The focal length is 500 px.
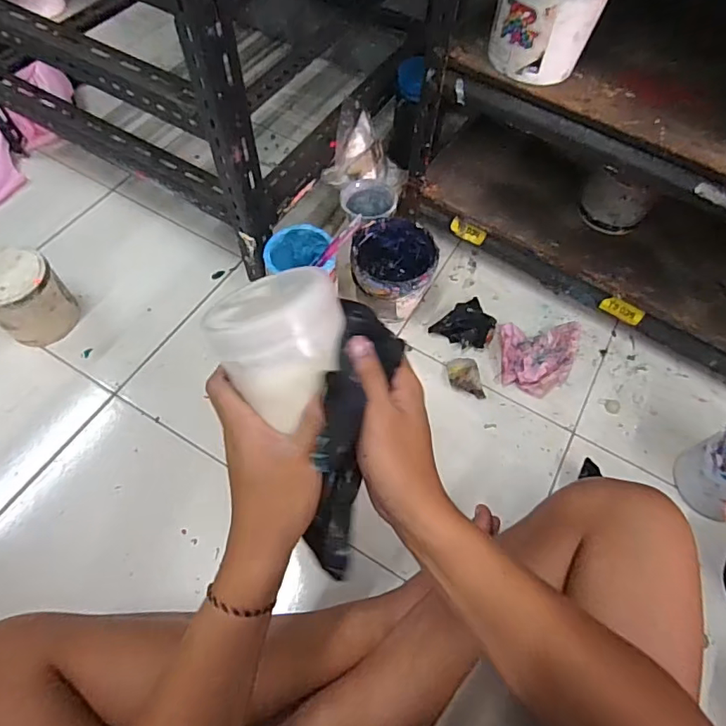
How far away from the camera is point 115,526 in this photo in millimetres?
662

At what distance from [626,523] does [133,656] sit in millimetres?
458

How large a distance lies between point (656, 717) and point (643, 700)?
0.034ft

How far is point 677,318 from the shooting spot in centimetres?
68.7

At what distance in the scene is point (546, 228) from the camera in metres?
0.86

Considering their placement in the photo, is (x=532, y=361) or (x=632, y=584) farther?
(x=532, y=361)

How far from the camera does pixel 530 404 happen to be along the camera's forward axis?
760 mm

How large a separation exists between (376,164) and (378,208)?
91mm

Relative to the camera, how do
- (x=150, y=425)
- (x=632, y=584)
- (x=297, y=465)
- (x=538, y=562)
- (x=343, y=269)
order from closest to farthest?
(x=297, y=465) < (x=632, y=584) < (x=538, y=562) < (x=150, y=425) < (x=343, y=269)

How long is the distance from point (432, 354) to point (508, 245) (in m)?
0.23

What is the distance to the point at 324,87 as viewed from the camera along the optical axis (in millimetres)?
1138

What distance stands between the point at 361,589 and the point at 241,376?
42.8cm

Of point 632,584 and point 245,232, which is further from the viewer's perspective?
point 245,232

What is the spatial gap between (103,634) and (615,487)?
19.26 inches

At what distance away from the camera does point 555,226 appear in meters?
0.85

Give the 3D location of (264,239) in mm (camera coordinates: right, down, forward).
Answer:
(-144, -183, 734)

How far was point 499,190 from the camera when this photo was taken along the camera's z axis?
885mm

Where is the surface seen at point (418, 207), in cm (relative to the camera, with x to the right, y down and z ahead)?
(9.6, -26.9, 84.7)

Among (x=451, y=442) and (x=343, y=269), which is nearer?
(x=451, y=442)

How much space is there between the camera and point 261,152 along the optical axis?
3.299ft

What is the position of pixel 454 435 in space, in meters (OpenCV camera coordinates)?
(0.132, 0.103, 0.717)

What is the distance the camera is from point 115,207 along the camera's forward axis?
90.6cm

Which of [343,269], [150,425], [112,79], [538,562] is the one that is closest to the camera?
[538,562]
